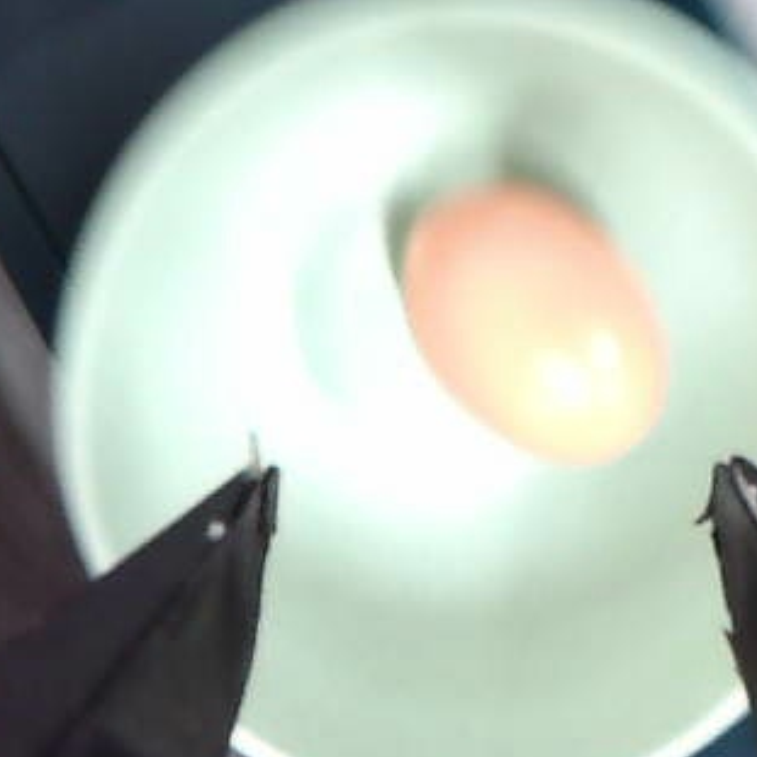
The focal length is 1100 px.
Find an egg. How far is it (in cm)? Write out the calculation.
Position in the image: (531, 315)
Edge pixels: (438, 202), (631, 443)
Size in the image = √((631 − 438)² + (443 − 202)²) = 309 px
Physical size ≈ 6.7 cm
Depth = focal length × physical size ÷ size in the image = 1100 × 6.7 ÷ 309 = 23.9 cm
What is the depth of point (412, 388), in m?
0.250
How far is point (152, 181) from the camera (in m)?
0.194
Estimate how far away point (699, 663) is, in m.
0.201
